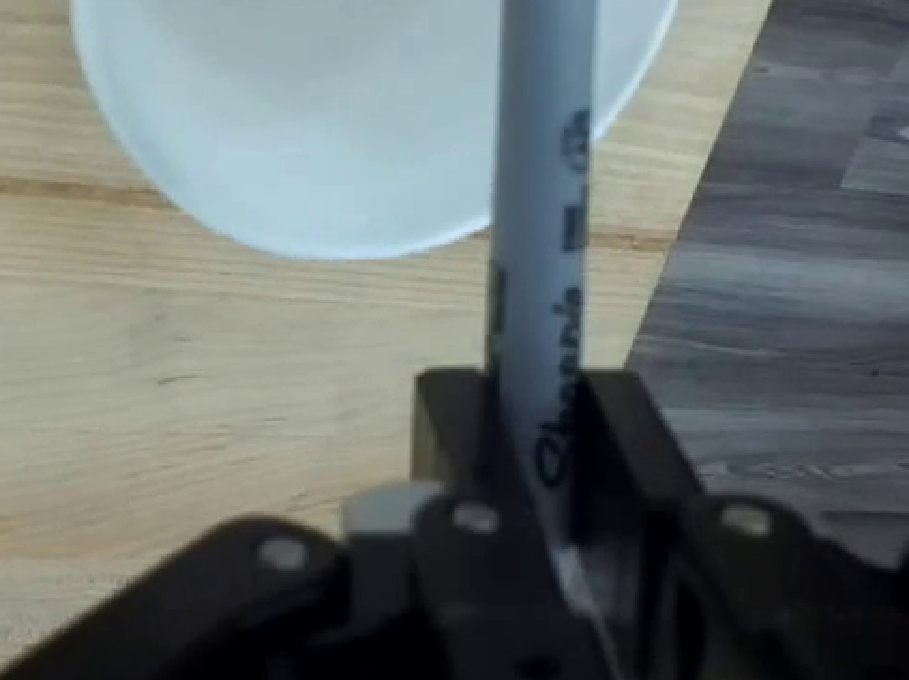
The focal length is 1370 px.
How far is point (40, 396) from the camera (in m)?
0.342
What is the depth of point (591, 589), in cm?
15.7
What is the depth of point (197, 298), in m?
0.338
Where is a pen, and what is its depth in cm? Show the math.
Position in the image: (546, 77)
Edges: (493, 210), (585, 214)
Size in the image = sqrt((585 - 493)^2 + (214 - 210)^2) = 92 px
True size ≈ 1.0 cm
Depth = focal length * true size / size in the image = 1370 * 1.0 / 92 = 14.9 cm
